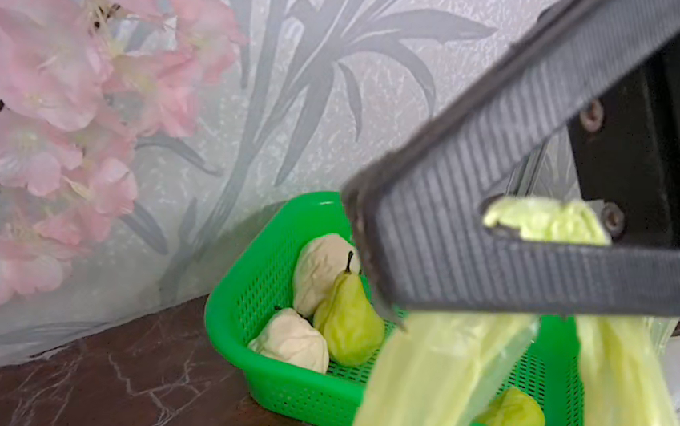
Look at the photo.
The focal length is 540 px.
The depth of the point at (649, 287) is 7 cm.
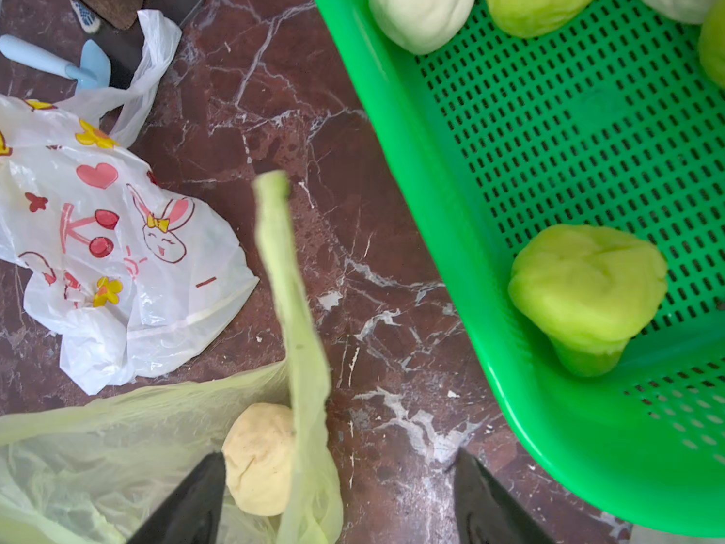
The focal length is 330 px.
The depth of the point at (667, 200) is 22 cm.
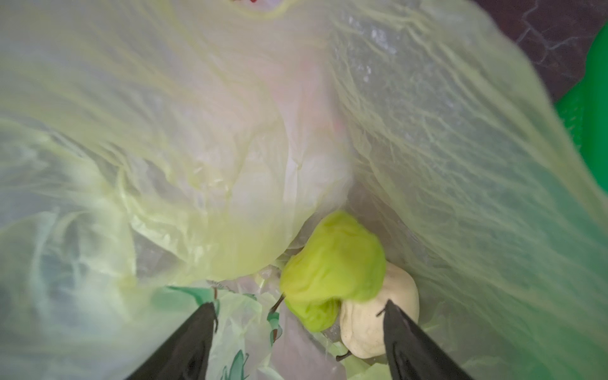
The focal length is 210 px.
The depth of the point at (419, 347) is 7 cm.
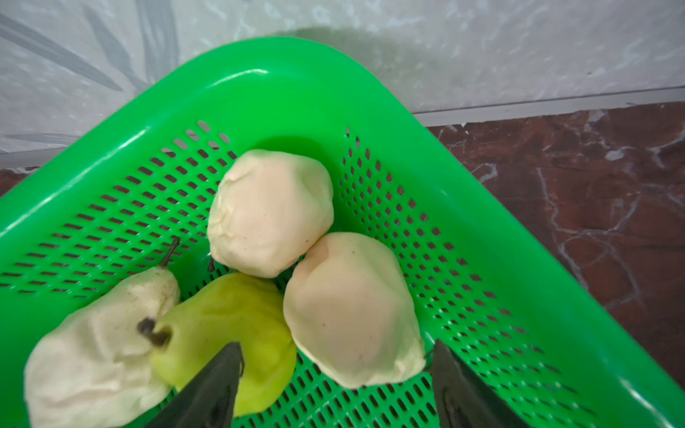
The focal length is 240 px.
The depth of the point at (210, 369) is 8 cm.
